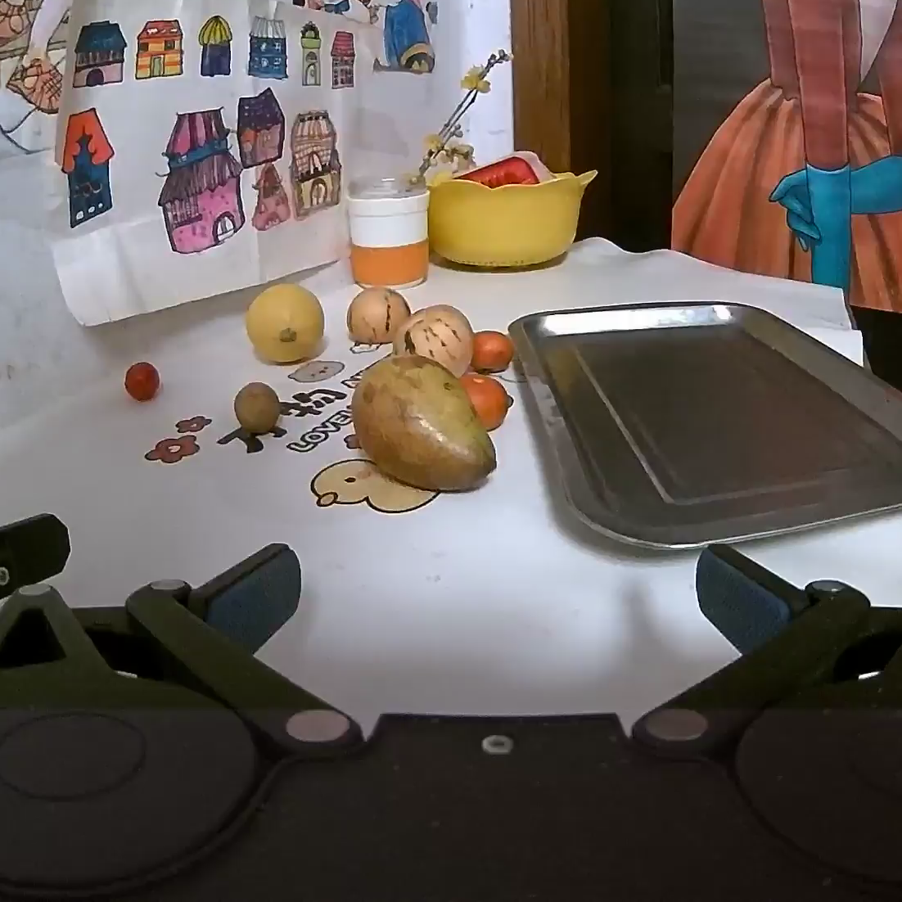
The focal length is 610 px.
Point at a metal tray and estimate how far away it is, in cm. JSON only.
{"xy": [693, 423], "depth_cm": 31.1}
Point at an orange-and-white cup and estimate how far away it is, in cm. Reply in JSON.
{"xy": [384, 213], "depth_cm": 55.9}
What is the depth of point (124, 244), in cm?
37.2
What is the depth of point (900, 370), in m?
0.866
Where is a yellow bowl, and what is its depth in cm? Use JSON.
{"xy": [475, 223], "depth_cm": 61.0}
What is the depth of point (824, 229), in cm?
83.5
